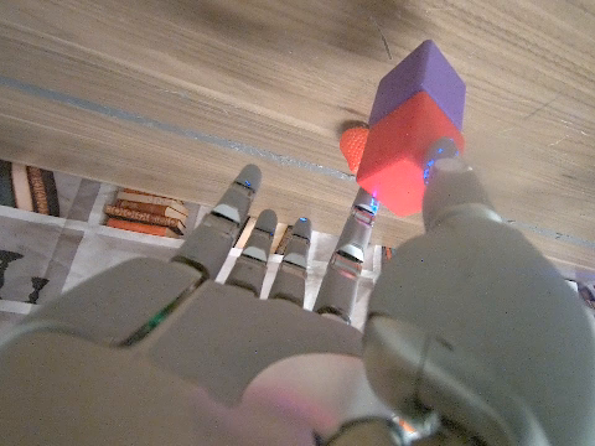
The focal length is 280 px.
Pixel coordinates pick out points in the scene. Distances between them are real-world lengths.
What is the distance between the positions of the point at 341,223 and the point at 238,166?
0.242 meters

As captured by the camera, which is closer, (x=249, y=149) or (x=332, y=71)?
(x=332, y=71)

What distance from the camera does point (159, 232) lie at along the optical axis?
0.583 metres

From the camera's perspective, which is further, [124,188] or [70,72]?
[124,188]

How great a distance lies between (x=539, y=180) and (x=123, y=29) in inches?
18.64

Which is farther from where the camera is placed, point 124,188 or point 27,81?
point 124,188

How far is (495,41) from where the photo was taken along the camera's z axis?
19.6 cm

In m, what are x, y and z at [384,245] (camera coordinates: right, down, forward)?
(0.219, 0.052, 0.663)

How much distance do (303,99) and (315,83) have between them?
0.078 ft

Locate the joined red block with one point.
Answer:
[408, 146]

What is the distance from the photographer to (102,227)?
1.879 ft

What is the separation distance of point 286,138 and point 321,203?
179 millimetres

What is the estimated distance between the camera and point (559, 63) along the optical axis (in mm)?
200

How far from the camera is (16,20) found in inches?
10.44

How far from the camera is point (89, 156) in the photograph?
48.0 cm

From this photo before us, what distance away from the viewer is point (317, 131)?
1.067 feet

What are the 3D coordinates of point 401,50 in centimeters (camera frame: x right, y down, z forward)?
(8.3, -12.6, 21.6)

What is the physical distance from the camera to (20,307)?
51.5 cm
